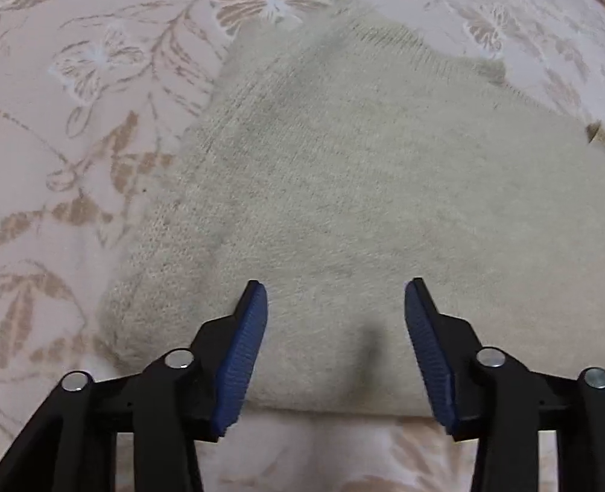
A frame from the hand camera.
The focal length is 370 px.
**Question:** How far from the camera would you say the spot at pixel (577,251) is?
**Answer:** Maybe 19.3 cm.

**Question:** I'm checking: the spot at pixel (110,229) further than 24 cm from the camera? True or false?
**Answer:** false

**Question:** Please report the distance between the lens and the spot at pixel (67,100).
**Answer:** I'd say 17.7 cm.

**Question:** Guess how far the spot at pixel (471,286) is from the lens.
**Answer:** That's 16.4 cm.

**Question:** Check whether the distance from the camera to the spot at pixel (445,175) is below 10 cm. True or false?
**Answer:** false

